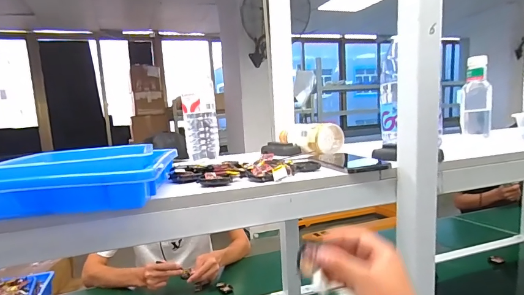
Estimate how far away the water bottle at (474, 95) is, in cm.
88.1
